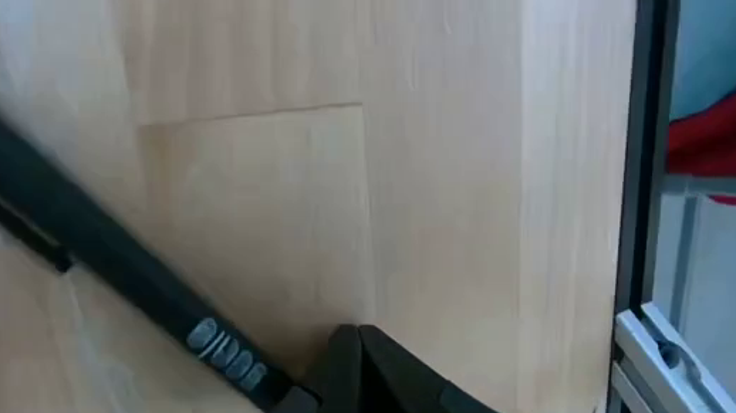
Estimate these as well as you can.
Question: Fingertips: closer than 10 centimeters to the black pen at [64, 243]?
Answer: Yes.

